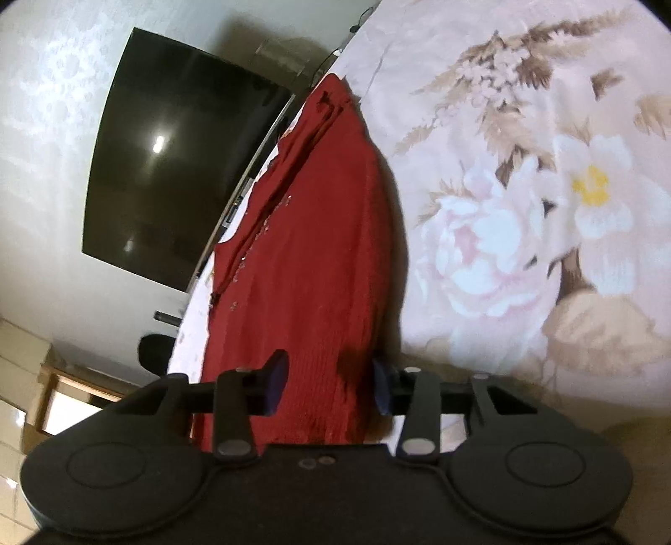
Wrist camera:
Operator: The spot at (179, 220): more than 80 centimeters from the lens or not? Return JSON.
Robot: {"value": true}
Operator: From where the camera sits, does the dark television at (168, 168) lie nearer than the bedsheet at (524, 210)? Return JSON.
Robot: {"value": false}
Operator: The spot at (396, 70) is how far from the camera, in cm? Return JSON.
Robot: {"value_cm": 27.0}
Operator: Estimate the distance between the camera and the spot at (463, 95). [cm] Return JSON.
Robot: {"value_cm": 16.2}
